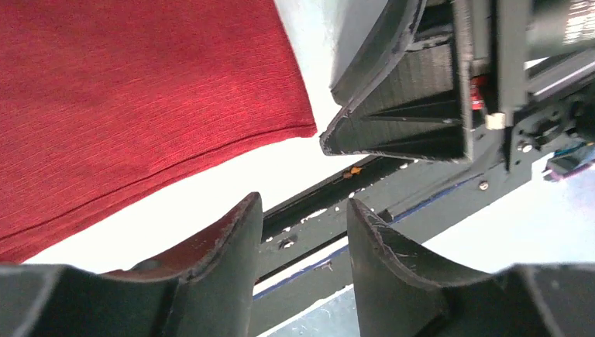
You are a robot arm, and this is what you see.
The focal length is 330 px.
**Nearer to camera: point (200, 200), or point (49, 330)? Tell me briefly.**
The nearer one is point (49, 330).

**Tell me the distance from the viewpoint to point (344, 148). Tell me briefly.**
About 18.8 cm from the camera.

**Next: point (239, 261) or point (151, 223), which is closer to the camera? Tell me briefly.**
point (239, 261)

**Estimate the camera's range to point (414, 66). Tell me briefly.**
It's roughly 14.6 cm from the lens.

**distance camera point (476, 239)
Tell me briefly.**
Approximately 40.6 cm.

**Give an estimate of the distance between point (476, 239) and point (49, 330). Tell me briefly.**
That's roughly 45.3 cm.

